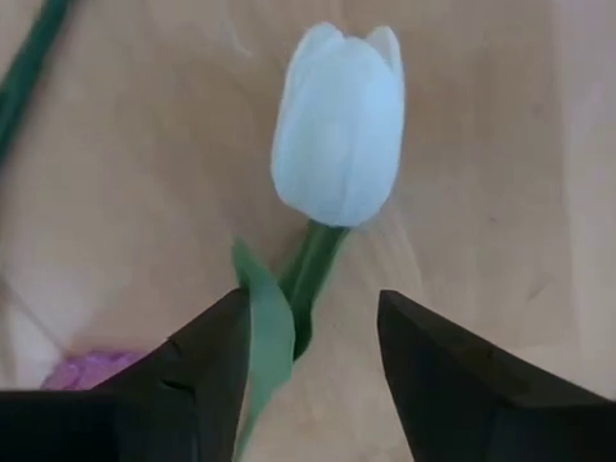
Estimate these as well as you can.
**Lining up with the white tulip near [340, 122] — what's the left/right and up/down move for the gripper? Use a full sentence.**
Getting the TCP in line with the white tulip near [340, 122] takes 0.1 inches to the right and 1.9 inches up.

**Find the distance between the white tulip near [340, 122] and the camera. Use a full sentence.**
The white tulip near [340, 122] is at a depth of 3.2 inches.

